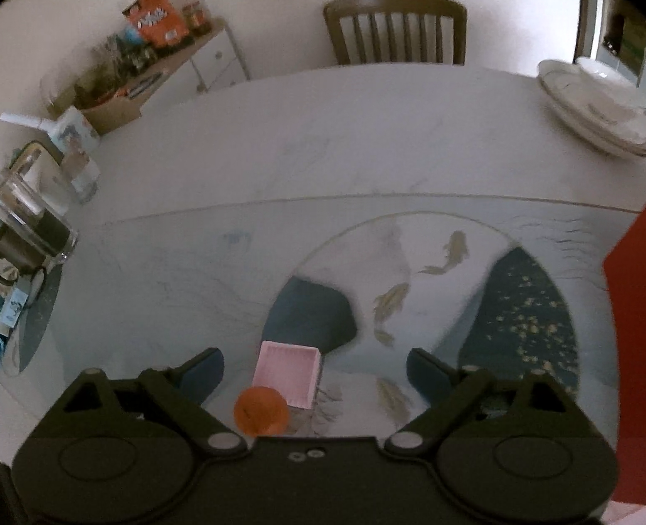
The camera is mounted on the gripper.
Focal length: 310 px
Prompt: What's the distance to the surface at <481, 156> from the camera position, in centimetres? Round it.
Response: roughly 28 cm

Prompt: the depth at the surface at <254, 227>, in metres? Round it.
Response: roughly 0.29 m

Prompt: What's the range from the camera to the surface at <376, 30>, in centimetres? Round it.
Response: roughly 82 cm

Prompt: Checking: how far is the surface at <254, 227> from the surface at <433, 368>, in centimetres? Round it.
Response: roughly 23 cm

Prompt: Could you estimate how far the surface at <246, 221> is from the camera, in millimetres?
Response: roughly 297 mm

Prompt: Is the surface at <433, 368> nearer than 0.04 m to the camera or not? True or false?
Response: false

